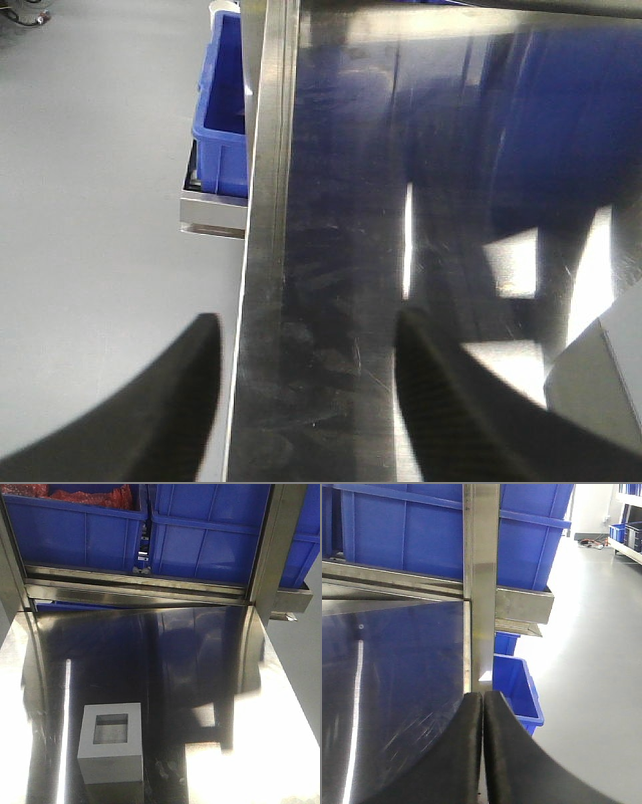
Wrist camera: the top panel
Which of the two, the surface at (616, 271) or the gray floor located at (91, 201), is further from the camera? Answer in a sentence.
Looking at the surface at (616, 271) and the gray floor located at (91, 201), the one further back is the gray floor located at (91, 201).
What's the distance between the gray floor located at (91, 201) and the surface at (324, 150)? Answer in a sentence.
The distance from the gray floor located at (91, 201) to the surface at (324, 150) is 115.5 cm.
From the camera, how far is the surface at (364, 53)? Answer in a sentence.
The depth of the surface at (364, 53) is 46.6 cm.
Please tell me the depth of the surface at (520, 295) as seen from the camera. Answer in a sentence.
In camera coordinates, the surface at (520, 295) has a depth of 31.3 cm.
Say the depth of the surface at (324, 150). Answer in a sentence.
From the viewpoint of this photo, the surface at (324, 150) is 38.1 cm away.
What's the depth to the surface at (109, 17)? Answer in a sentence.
The surface at (109, 17) is at a depth of 189.4 cm.
